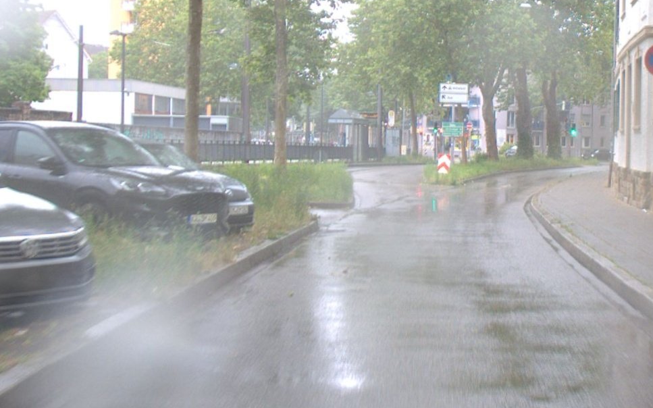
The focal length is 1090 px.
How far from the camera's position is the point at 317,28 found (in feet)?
104

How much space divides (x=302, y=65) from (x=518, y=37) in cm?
2575

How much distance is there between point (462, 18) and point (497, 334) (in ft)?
156

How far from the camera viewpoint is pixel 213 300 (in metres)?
9.66

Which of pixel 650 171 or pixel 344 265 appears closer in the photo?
pixel 344 265

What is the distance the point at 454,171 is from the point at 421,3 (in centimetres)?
1121

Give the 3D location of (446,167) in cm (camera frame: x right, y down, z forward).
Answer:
(515, -148, 4661)

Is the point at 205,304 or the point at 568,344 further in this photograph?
the point at 205,304

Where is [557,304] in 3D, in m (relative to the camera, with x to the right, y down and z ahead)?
(2.07, 0.87, 9.71)

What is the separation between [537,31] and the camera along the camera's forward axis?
60.0 m

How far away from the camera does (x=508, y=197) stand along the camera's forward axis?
51.3 metres

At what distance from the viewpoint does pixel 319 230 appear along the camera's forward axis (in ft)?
60.5

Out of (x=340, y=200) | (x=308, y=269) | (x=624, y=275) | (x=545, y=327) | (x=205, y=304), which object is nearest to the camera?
(x=545, y=327)

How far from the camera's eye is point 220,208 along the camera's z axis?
13828 millimetres

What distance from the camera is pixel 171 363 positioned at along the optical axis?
6.98 metres

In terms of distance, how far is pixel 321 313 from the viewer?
904 cm

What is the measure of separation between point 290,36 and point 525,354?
24712mm

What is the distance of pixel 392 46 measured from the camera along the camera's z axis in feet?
181

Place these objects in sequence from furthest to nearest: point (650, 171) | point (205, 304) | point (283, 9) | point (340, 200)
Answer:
point (283, 9)
point (340, 200)
point (650, 171)
point (205, 304)

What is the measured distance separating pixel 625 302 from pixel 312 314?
293 centimetres

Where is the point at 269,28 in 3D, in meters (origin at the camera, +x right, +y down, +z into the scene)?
(-1.61, -4.77, 31.26)

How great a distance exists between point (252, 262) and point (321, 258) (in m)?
0.88
